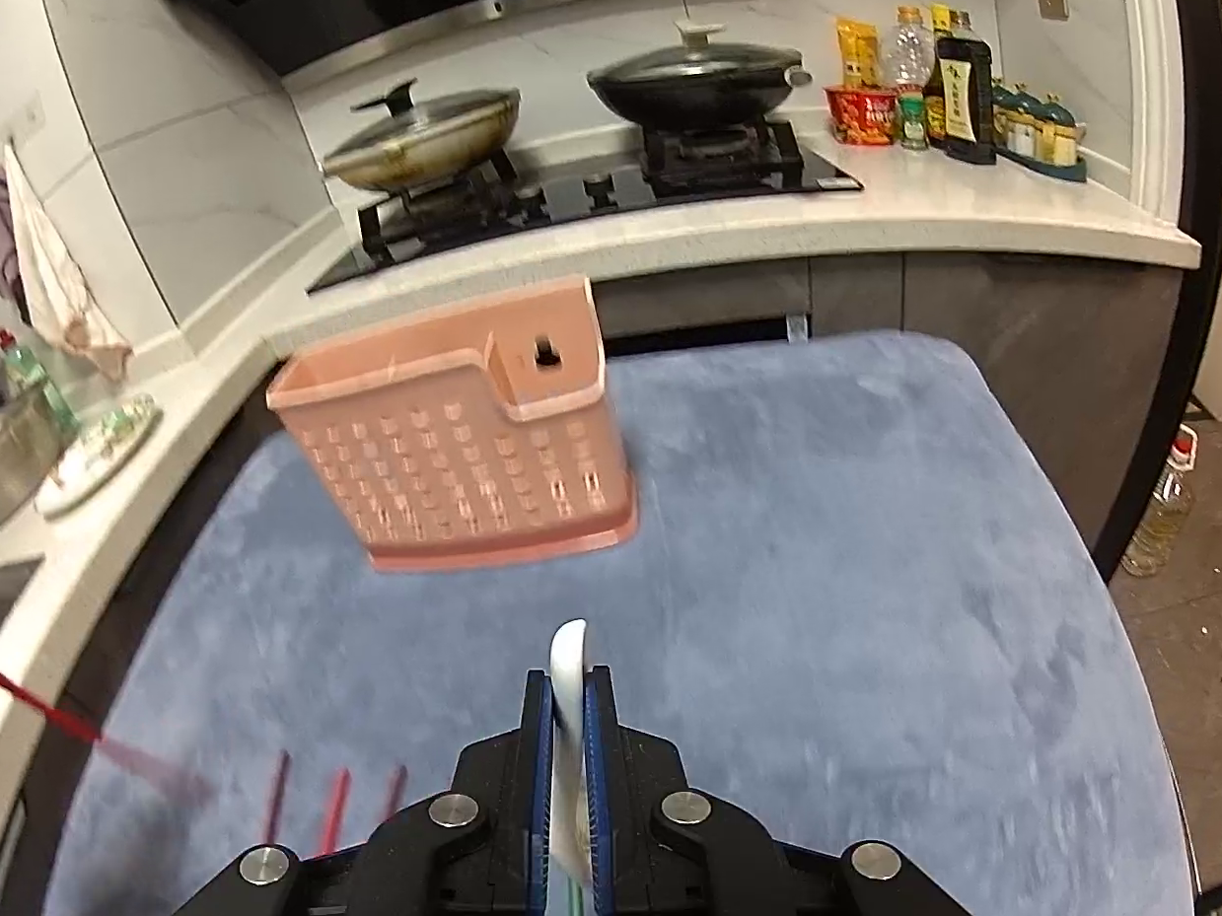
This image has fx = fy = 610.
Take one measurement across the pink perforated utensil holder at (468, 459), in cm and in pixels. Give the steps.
True size: about 16.0 cm
Edges: (422, 311), (480, 565)
Apparent size = sqrt((480 - 422)^2 + (565 - 311)^2) = 261 px
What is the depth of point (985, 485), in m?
0.33
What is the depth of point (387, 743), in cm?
30.9
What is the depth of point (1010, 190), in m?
0.56
